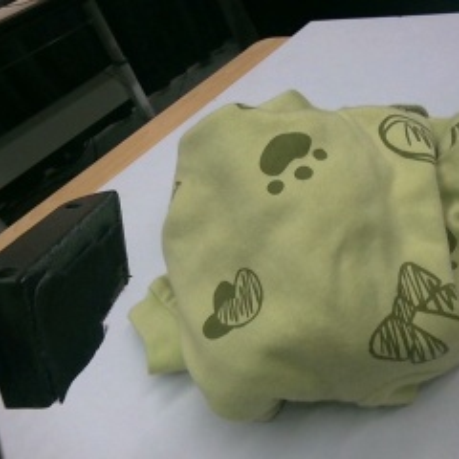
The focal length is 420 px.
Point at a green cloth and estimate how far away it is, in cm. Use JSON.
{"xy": [308, 306], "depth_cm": 15.1}
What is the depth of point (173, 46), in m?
2.259
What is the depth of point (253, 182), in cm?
16.9
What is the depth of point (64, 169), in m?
2.014
